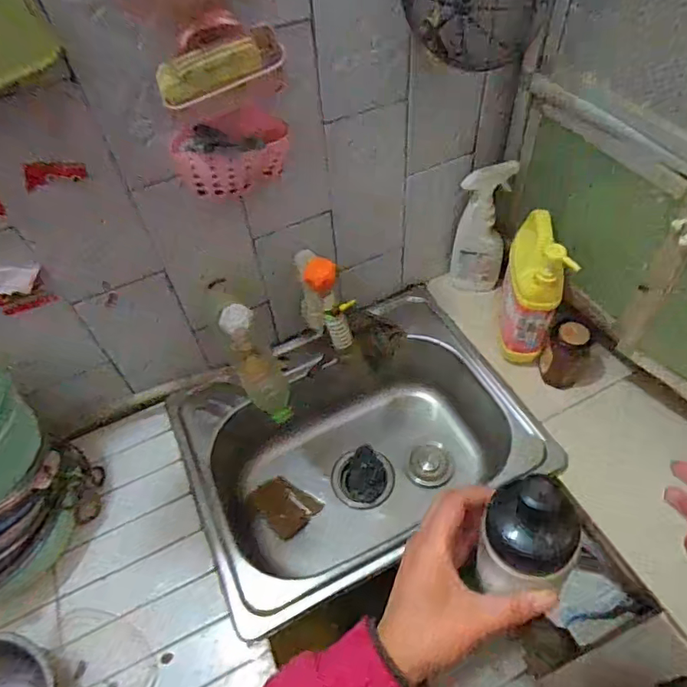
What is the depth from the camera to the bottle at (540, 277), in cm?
78.9
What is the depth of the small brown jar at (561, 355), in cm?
78.5
